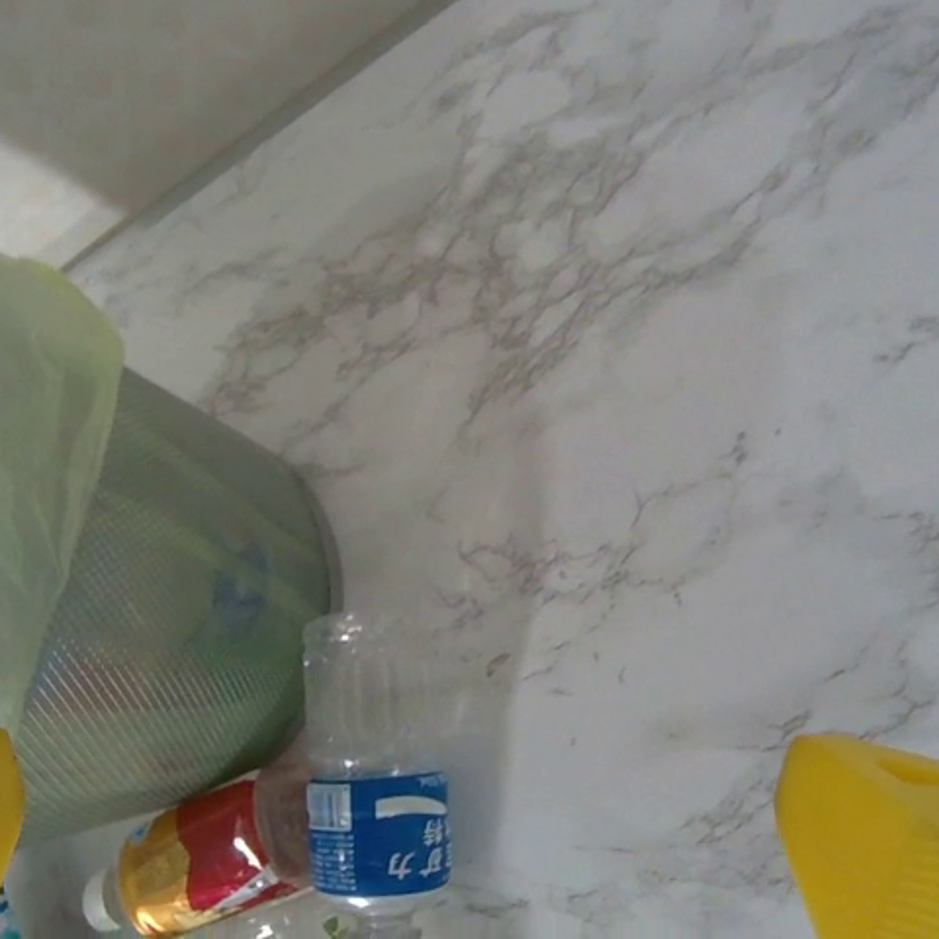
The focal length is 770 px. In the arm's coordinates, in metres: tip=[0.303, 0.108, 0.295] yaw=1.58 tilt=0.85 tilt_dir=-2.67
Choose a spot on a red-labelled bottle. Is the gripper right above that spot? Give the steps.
Red-labelled bottle: at (190, 861)
Where the gripper would land: (692, 737)
Error right in the picture ≈ -0.219 m
Error up in the picture ≈ -0.057 m
Picture right, in the arm's axes = (cos(yaw), sin(yaw)) = (cos(1.58), sin(1.58)) = (-0.009, 1.000)
Picture up, in the arm's axes = (-sin(yaw), cos(yaw)) = (-1.000, -0.009)
Move = error right · picture right + error up · picture up = -0.219 · (-0.009, 1.000) + (-0.057) · (-1.000, -0.009) = (0.059, -0.218) m
Target = tip + move = (0.303, 0.108) + (0.059, -0.218) = (0.362, -0.110) m
Length of the move = √(0.059² + (-0.218)²) = 0.226 m
Lined up (within 0.02 m)? 0.226 ≥ 0.02, so no
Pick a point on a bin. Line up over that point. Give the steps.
Bin: at (161, 626)
Where the gripper would land: (692, 737)
Error right in the picture ≈ -0.169 m
Error up in the picture ≈ 0.040 m
Picture right, in the arm's axes = (cos(yaw), sin(yaw)) = (cos(1.58), sin(1.58)) = (-0.009, 1.000)
Picture up, in the arm's axes = (-sin(yaw), cos(yaw)) = (-1.000, -0.009)
Move = error right · picture right + error up · picture up = -0.169 · (-0.009, 1.000) + 0.040 · (-1.000, -0.009) = (-0.038, -0.169) m
Target = tip + move = (0.303, 0.108) + (-0.038, -0.169) = (0.265, -0.061) m
Length of the move = √((-0.038)² + (-0.169)²) = 0.173 m
Lined up before the move (within 0.02 m)? 0.173 ≥ 0.02, so no
